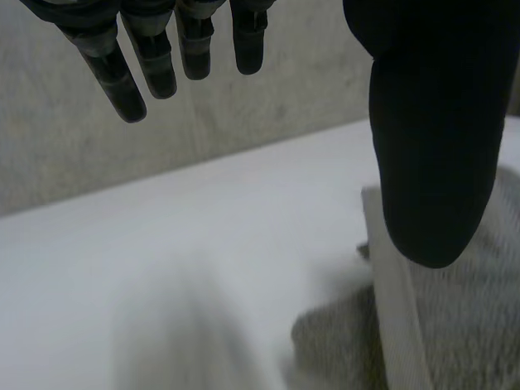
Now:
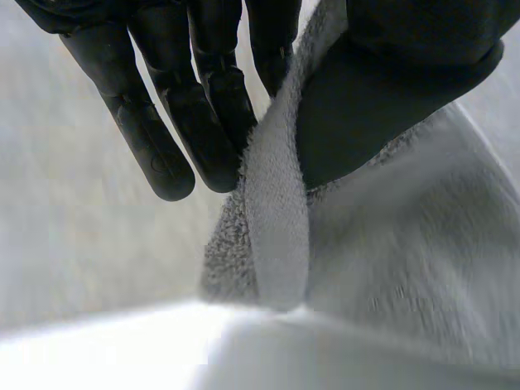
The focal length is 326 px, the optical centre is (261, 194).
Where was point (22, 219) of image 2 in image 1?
out of view
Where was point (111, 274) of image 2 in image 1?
[59, 149]
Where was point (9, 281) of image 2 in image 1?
out of view
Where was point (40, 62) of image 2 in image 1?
out of view
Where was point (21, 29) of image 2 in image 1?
out of view
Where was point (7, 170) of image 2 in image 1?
out of view
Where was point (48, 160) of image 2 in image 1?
out of view
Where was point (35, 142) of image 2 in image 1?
out of view
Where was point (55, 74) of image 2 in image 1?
out of view
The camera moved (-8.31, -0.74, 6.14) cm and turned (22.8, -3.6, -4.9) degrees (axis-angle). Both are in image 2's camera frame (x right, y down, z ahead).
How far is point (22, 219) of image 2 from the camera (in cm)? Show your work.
Same point in image 1: out of view, so can't triangulate
Depth by eye ≈ 51.7 cm
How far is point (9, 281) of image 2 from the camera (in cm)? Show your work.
Same point in image 1: out of view, so can't triangulate
Depth by eye ≈ 51.3 cm
